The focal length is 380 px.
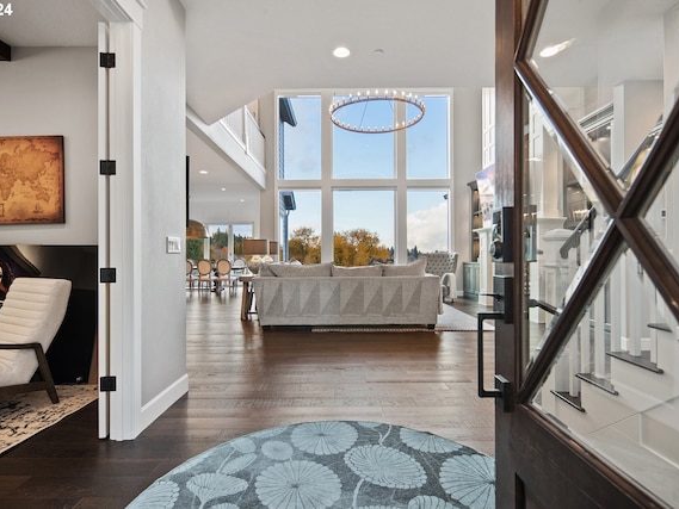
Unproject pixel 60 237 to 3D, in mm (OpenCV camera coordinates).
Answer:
(-2311, -139, 3135)

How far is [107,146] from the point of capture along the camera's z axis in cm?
210

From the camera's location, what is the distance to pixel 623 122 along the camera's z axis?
0.61m

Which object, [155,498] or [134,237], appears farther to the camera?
[134,237]

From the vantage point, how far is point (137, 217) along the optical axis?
83.8 inches

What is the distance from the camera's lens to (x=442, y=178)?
32.5 ft

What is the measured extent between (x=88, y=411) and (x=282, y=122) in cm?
907

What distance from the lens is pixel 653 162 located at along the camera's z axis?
0.53m

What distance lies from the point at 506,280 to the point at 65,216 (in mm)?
3484

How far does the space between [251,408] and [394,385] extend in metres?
1.06

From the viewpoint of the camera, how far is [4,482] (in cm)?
168

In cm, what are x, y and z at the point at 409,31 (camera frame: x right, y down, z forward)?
(59, -188, 319)

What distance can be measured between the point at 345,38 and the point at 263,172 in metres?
6.56

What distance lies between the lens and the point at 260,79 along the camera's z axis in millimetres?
3987

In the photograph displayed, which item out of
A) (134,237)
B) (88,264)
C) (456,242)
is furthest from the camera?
(456,242)

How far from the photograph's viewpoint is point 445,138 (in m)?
10.0

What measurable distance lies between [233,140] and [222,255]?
24.2 feet

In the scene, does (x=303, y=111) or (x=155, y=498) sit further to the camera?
(x=303, y=111)

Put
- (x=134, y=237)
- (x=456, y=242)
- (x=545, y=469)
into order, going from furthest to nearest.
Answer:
(x=456, y=242) → (x=134, y=237) → (x=545, y=469)

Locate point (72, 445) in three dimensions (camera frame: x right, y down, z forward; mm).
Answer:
(-1420, 1014, 2012)

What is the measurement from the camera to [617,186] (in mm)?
603

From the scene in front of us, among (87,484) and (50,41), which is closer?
(87,484)

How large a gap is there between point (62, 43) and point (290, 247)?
24.2ft
